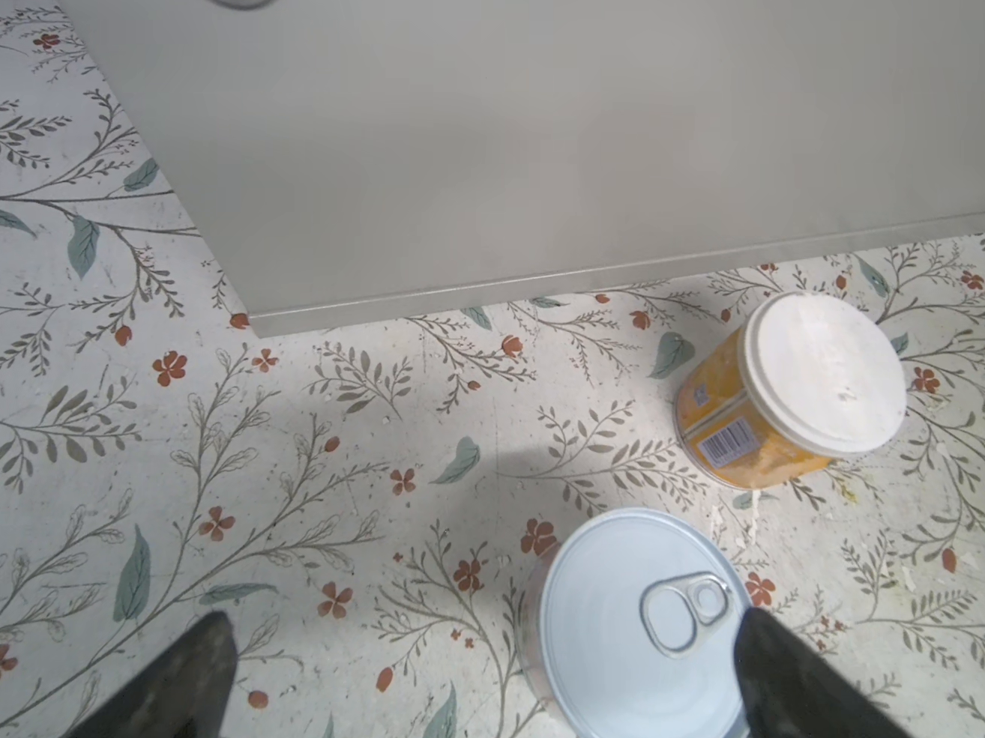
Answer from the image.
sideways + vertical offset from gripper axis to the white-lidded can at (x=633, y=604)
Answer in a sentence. It's 53 mm right and 61 mm down in the gripper's frame.
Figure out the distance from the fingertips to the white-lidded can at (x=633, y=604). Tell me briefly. 98 mm.
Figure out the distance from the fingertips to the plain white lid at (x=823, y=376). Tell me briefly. 175 mm.
